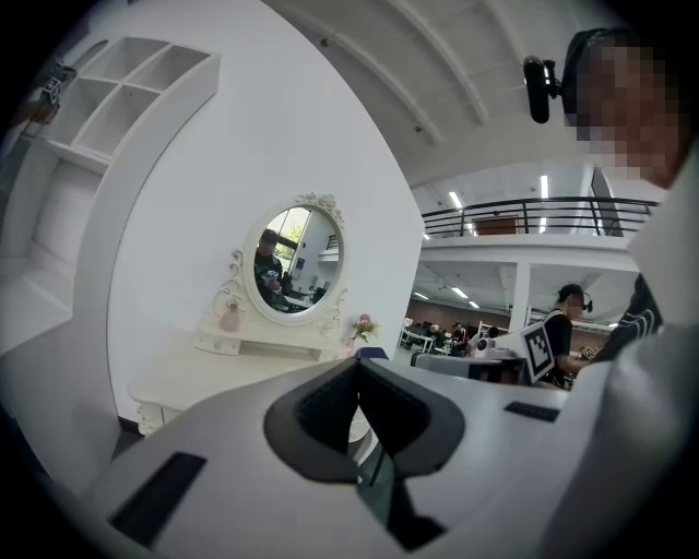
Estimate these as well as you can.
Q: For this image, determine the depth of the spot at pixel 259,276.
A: Its depth is about 28.5 inches.
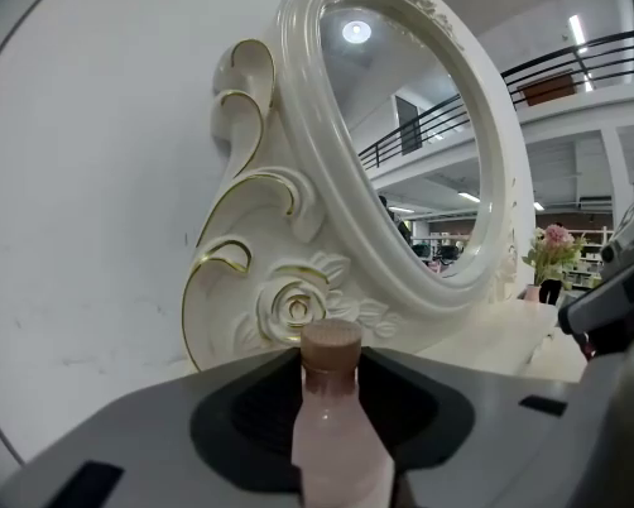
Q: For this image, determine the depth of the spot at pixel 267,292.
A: Its depth is about 5.3 inches.
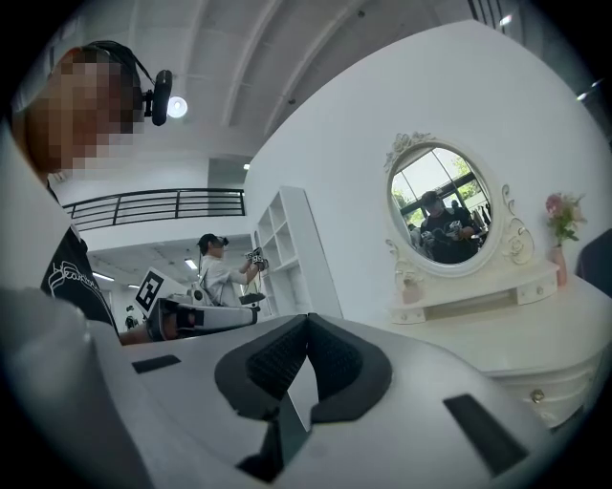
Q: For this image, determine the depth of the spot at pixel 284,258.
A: Its depth is about 49.5 inches.
